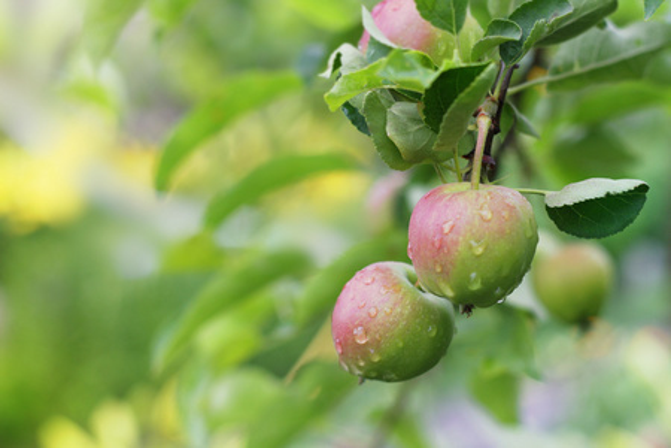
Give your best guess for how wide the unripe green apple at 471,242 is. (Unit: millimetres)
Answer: 49 mm
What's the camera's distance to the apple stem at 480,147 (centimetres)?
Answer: 42.4 cm
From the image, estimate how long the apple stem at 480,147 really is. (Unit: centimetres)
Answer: 3.0 cm
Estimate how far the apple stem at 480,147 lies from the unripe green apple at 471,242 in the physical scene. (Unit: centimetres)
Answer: 3.7 cm
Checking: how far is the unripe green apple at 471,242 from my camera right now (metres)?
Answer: 0.417 m
